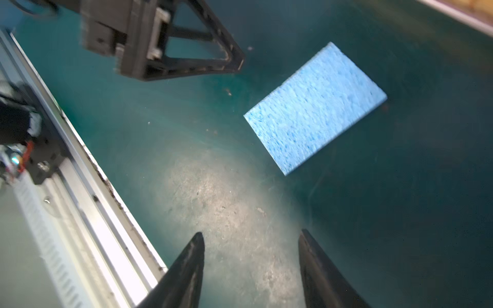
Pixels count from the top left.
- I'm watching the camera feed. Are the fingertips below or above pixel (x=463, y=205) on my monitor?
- The fingertips appear below pixel (x=463, y=205) in the image.
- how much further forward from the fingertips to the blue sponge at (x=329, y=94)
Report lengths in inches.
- Estimated 5.2 in.
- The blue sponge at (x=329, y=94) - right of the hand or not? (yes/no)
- Yes
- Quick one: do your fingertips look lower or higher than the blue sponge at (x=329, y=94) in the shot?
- In the shot, the fingertips appear lower than the blue sponge at (x=329, y=94).
